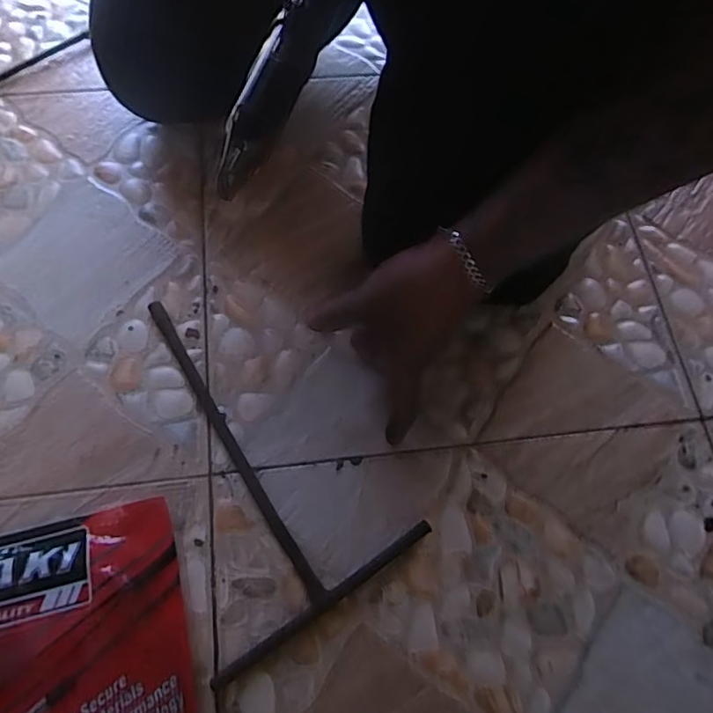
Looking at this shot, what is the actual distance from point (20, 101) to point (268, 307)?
33.6 centimetres

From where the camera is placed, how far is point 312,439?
1.436 ft

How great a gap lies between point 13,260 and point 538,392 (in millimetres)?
457

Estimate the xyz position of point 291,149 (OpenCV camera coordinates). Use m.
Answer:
(-0.062, -0.197, 0.534)

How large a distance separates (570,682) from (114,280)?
46.5cm

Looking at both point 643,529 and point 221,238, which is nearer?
point 643,529

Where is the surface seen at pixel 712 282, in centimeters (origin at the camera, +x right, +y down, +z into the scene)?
(30.9, -6.4, 48.7)

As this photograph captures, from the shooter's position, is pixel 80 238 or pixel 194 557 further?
pixel 80 238

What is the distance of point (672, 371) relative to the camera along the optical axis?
0.46m

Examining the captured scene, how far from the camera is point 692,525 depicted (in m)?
0.41

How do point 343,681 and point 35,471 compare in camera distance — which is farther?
point 35,471

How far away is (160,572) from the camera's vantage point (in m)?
0.39

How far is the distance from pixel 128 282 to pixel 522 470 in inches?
14.17

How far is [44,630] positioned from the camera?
1.203 ft

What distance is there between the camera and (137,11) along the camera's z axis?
1.521 feet

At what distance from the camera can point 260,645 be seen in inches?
15.01

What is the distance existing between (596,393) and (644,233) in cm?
17.7

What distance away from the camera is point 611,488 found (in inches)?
16.73

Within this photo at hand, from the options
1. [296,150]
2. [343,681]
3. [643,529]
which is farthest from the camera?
[296,150]

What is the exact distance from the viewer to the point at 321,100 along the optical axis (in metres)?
0.58

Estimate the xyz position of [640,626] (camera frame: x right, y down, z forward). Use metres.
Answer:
(0.198, 0.188, 0.392)

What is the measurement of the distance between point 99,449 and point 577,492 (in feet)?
1.19

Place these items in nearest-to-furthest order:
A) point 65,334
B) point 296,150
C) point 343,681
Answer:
point 343,681
point 65,334
point 296,150
